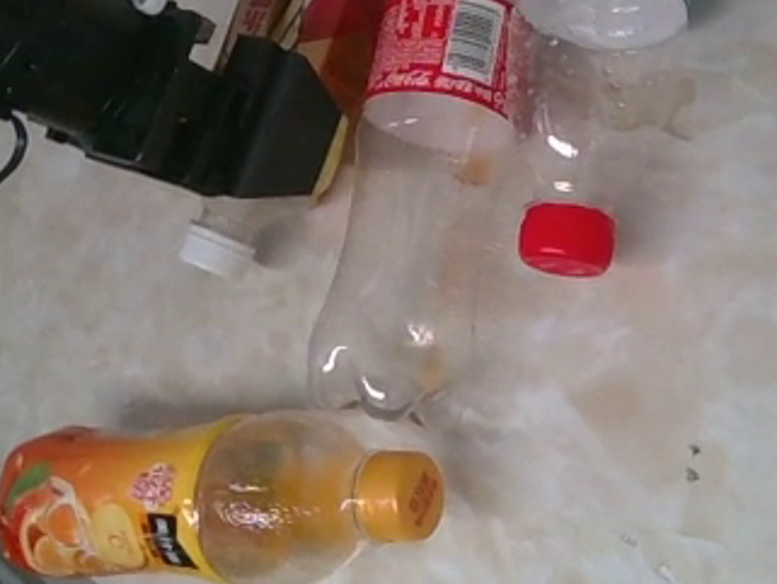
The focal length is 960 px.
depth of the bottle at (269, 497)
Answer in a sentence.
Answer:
That's 33.6cm.
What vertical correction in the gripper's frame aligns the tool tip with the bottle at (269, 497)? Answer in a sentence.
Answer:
Shift 17.5cm down.
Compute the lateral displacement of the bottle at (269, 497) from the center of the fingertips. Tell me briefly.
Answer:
Should be 5.4cm to the left.
